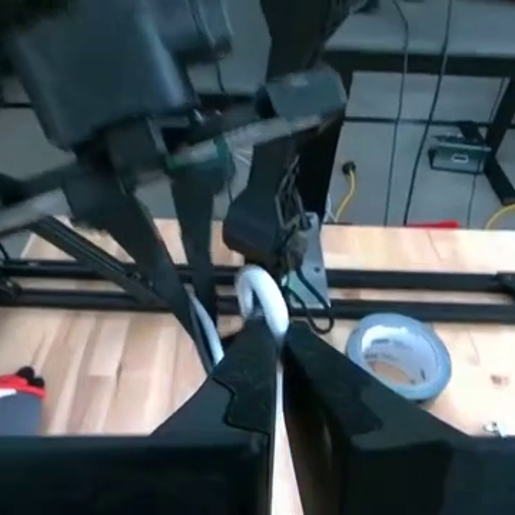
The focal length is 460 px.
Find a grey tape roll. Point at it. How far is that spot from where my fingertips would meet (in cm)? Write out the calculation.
Where the fingertips would meet: at (278, 337), depth ~ 10.9 cm
Grey tape roll: at (391, 338), depth ~ 51.4 cm
Ahead = object depth - fingertip depth = 51.4 - 10.9 = 40.5 cm
Right of the fingertips ~ 16.5 cm
Down from the fingertips ~ 7.0 cm
Straight-line distance = sqrt(ahead**2 + right**2 + down**2) = sqrt(40.5**2 + 16.5**2 + 7.0**2) = 44.3 cm
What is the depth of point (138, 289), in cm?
57.3
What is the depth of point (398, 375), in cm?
53.0
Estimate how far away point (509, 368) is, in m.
0.552
